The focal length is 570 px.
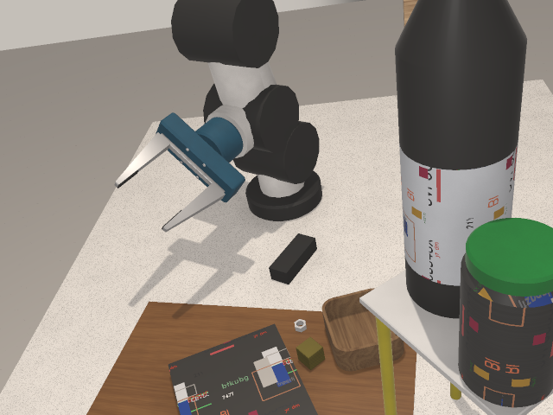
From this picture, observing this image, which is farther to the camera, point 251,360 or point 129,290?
point 129,290

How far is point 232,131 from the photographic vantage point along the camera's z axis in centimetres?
88.1

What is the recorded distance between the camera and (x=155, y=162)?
1.301 m

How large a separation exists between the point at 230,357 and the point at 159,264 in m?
0.287

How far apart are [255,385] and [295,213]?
375 millimetres

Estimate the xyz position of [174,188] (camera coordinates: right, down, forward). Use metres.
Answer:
(-0.214, -0.041, 1.200)

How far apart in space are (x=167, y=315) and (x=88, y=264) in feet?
0.750

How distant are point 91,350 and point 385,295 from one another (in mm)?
520

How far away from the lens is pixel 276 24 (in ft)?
2.816

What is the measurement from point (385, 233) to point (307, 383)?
32.3 cm

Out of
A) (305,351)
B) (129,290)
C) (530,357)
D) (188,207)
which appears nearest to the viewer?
(530,357)

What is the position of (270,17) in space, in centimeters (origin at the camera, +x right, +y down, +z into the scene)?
(-1.0, -27.9, 84.1)

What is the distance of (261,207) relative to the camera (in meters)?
1.037

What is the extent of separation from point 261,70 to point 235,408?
491 millimetres

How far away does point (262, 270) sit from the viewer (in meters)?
0.946

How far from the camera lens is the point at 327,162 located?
3.875 feet

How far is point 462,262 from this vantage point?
397mm

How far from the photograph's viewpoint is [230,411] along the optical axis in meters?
0.707

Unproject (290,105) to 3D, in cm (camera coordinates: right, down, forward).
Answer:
(2.3, -16.8, 93.9)

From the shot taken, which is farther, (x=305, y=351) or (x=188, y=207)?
(x=188, y=207)

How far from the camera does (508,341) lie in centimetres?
37.9

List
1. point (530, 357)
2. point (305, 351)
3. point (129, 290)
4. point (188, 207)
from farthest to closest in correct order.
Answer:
1. point (129, 290)
2. point (188, 207)
3. point (305, 351)
4. point (530, 357)

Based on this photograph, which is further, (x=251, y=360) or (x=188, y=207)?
(x=188, y=207)
